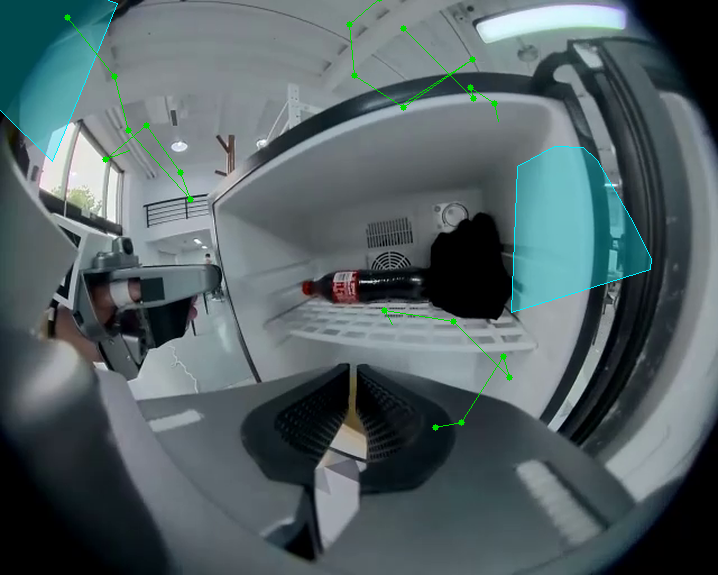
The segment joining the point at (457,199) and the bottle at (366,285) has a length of 214 mm.
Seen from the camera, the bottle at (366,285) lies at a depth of 275 mm.
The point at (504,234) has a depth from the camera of 176 mm.
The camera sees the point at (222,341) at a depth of 1966 mm.
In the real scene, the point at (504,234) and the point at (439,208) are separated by 119 mm, point to point.
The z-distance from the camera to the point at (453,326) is 178 mm.
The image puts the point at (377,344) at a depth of 180 mm.
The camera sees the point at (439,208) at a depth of 263 mm.
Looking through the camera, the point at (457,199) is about 247 mm away.
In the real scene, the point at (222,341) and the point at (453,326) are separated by 2819 mm, point to point.
